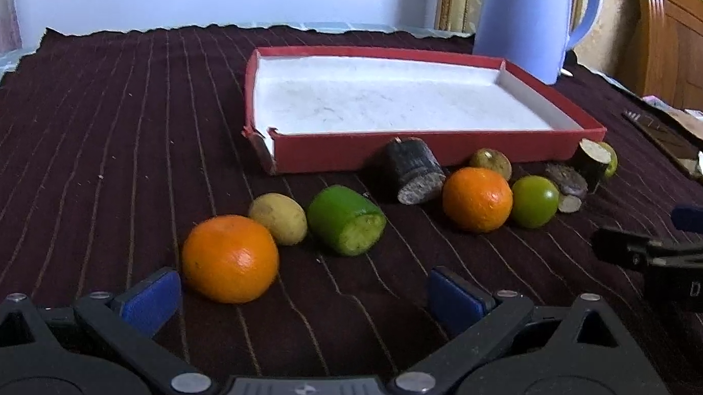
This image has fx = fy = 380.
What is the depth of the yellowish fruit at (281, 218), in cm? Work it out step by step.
Physical size ≈ 3.0 cm
Endpoints: (259, 197), (303, 238)
Apparent size = sqrt((303 - 259)^2 + (238 - 197)^2) = 60 px
Distance from the camera = focal length * physical size / apparent size = 380 * 3.0 / 60 = 19.0 cm
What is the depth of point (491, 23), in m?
0.496
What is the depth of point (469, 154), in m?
0.261
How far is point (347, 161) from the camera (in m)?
0.245
